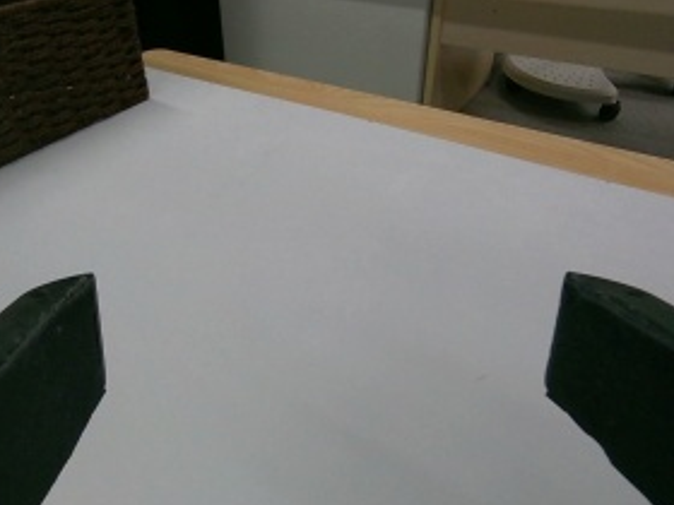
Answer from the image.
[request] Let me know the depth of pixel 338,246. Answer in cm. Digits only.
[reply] 34.9
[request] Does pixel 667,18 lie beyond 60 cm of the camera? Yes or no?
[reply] yes
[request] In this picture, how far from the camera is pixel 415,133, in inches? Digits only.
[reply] 18.5
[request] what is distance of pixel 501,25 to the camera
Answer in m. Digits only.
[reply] 1.398
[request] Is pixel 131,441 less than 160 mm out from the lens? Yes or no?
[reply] no
